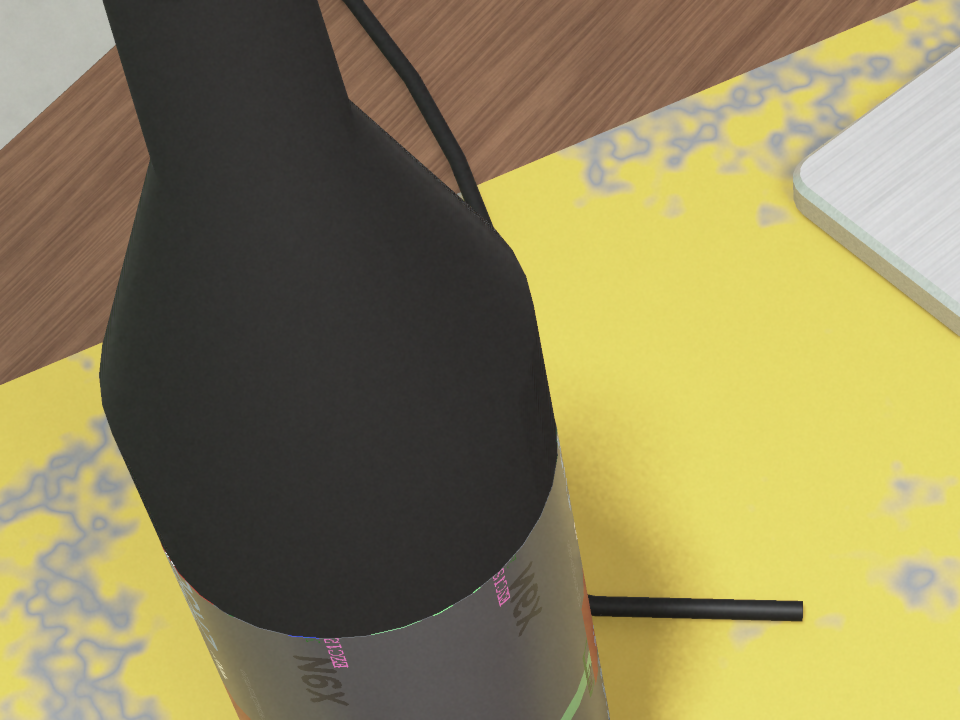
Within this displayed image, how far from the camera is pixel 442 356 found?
1.232 feet

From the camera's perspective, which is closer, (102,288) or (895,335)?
(895,335)

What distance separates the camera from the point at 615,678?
22.31 inches

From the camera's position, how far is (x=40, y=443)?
2.076 ft

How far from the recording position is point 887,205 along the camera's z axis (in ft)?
2.06

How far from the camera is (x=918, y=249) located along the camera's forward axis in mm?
618

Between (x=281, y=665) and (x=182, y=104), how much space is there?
126mm

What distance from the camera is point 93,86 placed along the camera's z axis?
2.338 feet

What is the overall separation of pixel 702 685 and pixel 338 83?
255mm

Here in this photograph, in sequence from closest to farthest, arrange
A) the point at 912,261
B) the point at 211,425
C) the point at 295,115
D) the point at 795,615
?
the point at 295,115, the point at 211,425, the point at 795,615, the point at 912,261

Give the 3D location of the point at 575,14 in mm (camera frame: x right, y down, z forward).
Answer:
(29, -104, 704)

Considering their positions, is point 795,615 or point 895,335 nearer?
point 795,615

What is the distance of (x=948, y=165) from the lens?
634mm

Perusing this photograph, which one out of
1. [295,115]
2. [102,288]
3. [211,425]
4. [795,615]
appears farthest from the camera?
[102,288]

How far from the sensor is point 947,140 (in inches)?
25.15

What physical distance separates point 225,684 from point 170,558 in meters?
0.05

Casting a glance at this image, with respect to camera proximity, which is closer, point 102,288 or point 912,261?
point 912,261

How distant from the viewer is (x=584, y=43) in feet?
2.28

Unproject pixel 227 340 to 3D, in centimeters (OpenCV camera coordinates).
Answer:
(-3.9, -0.3, 36.4)

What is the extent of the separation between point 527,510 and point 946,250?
24.1cm

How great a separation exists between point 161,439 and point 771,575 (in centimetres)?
23.5

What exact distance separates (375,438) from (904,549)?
0.787 ft

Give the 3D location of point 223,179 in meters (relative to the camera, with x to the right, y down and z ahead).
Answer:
(-0.038, -0.027, 0.346)
